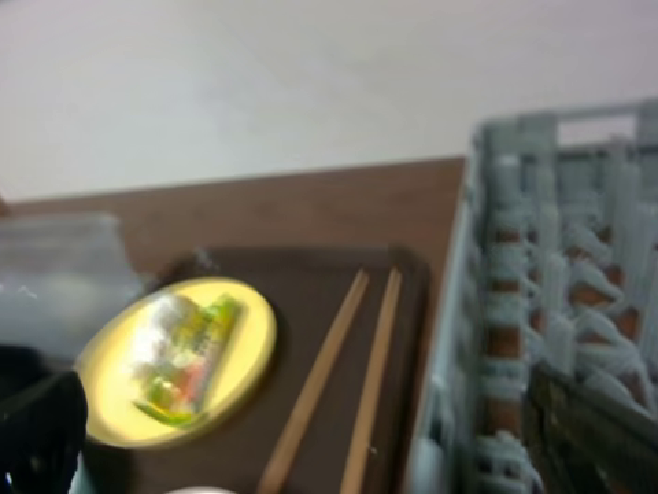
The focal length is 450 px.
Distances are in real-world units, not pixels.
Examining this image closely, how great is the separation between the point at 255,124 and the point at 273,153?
0.166ft

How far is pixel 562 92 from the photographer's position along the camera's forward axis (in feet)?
1.73

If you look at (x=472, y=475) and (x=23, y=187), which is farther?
(x=23, y=187)

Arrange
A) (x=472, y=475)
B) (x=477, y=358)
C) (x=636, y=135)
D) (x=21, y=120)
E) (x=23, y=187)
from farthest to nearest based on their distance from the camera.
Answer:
(x=23, y=187) → (x=21, y=120) → (x=636, y=135) → (x=477, y=358) → (x=472, y=475)

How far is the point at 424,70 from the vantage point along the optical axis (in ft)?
1.82

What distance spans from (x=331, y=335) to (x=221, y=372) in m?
0.10

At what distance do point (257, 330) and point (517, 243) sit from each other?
0.25 meters

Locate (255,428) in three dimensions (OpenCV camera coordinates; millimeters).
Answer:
(-54, 133, 323)

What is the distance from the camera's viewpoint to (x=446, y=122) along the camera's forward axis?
583 millimetres

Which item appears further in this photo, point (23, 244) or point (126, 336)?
point (23, 244)

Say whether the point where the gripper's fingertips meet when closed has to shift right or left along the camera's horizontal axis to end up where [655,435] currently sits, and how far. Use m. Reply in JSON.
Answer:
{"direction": "right", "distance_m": 0.054}

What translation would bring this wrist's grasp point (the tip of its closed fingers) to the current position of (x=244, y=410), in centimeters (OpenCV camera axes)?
(-5.8, 9.2, 24.4)

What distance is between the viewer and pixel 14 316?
1.300 ft

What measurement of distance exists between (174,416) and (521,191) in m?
0.39

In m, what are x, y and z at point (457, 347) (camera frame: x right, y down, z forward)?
(0.066, 0.052, 0.236)

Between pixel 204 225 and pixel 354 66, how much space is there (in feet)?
0.96

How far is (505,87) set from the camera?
0.54m

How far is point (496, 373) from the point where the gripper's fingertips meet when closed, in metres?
0.25

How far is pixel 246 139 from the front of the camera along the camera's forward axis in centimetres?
68.0

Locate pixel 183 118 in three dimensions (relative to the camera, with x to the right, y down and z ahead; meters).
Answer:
(-0.233, -0.204, 0.691)

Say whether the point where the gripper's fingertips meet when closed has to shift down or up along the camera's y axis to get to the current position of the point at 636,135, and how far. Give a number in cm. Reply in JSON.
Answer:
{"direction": "up", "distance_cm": 13.2}

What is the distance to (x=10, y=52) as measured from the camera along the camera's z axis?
0.71m

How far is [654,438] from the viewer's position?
0.218 ft

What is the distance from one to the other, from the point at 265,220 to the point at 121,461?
13.37 inches

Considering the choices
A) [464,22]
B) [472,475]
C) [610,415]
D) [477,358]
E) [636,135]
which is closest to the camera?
[610,415]

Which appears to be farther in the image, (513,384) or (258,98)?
(258,98)

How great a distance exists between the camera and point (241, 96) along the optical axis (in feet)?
2.11
